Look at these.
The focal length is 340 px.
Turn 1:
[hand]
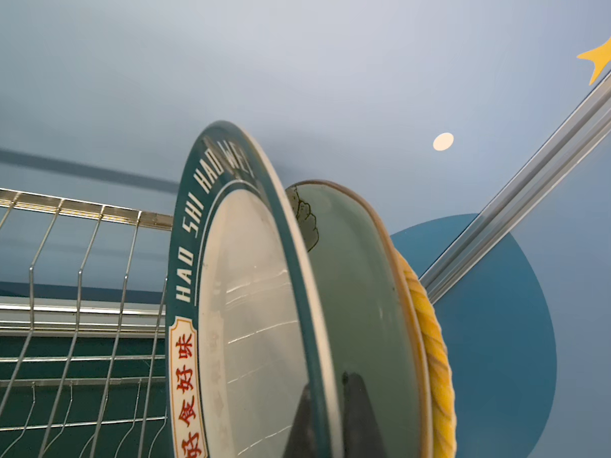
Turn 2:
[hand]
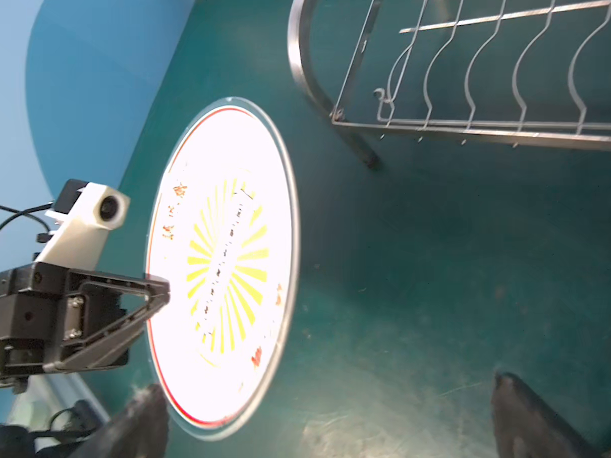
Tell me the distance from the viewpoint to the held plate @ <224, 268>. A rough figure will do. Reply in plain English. Along the camera's viewing axis, the held plate @ <224, 268> is 0.23 m out.
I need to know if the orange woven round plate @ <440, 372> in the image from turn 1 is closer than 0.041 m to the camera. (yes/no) No.
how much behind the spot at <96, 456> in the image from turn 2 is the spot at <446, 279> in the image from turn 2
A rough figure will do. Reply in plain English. From the viewpoint, the spot at <446, 279> in the image from turn 2 is farther than the spot at <96, 456> in the image from turn 2 by approximately 0.20 m.
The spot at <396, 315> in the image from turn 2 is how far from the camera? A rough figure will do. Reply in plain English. The depth of the spot at <396, 315> in the image from turn 2 is 0.29 m.
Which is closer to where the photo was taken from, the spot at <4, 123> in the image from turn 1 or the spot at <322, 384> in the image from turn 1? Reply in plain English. Of the spot at <4, 123> in the image from turn 1 and the spot at <322, 384> in the image from turn 1, nearest the camera position is the spot at <322, 384> in the image from turn 1.
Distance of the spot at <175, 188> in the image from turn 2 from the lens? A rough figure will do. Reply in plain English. The camera sees the spot at <175, 188> in the image from turn 2 at a depth of 0.26 m.
